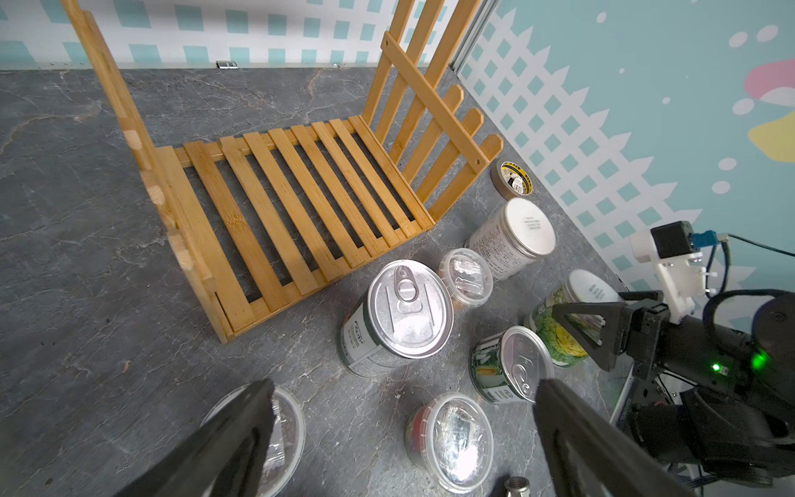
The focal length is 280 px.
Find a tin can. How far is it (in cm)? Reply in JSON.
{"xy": [509, 359], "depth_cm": 31.3}
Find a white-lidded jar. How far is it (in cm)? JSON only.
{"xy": [514, 239], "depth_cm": 35.0}
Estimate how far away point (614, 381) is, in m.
0.44
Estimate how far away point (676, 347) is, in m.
0.27
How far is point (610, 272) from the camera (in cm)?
58.0
